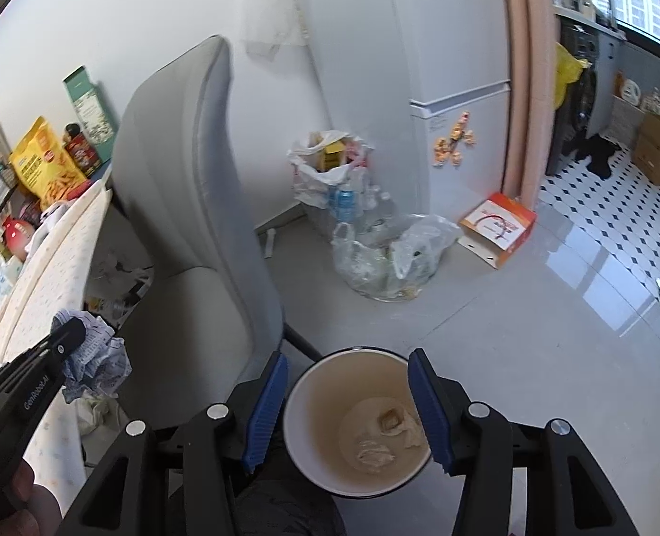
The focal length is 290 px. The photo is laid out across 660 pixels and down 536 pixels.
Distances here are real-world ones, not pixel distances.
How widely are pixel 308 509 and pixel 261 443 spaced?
37.8 centimetres

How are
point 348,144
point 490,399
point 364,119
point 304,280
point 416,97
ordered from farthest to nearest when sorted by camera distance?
1. point 304,280
2. point 348,144
3. point 364,119
4. point 490,399
5. point 416,97

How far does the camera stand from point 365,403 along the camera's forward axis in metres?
0.60

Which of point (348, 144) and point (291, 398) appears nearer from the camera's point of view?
point (291, 398)

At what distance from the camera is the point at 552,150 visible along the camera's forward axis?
1.04 meters

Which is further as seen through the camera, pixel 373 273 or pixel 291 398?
pixel 373 273

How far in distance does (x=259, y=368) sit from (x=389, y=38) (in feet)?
2.61

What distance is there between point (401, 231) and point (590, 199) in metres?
1.11

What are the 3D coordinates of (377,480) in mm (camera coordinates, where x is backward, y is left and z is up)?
(-424, -82, -389)

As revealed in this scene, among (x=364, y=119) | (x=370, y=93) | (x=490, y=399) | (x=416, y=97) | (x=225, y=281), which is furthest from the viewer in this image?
(x=364, y=119)

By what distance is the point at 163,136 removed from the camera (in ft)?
1.49

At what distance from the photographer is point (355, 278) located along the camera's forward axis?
3.072 feet

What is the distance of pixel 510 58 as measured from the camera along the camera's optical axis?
63.1cm

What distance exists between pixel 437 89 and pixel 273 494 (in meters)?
0.90

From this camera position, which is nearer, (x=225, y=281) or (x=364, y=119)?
(x=225, y=281)

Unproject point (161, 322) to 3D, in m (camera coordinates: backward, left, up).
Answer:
(-0.580, 0.387, -0.120)

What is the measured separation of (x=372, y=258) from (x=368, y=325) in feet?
0.73

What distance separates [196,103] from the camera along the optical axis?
275 millimetres

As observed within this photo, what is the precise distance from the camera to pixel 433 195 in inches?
32.95

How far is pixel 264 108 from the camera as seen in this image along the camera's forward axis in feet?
3.18

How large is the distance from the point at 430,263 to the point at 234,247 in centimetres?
66.4

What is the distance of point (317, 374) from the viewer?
1.524 feet

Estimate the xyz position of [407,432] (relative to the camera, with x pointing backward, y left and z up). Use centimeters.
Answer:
(-52.4, -15.8, -34.3)
